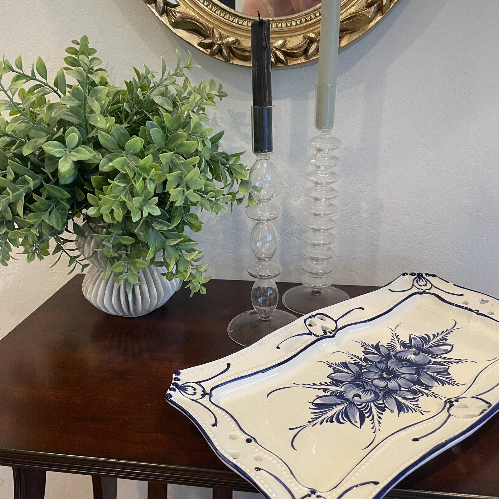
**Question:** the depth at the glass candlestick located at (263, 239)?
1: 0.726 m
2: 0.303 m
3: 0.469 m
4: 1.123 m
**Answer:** 1: 0.726 m

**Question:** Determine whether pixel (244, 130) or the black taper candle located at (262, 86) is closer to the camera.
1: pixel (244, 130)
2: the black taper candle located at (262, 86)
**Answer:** 2: the black taper candle located at (262, 86)

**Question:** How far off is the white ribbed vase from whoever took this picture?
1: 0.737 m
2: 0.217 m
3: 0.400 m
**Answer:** 1: 0.737 m

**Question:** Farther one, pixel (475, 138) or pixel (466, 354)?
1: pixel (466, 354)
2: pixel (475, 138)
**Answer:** 2: pixel (475, 138)

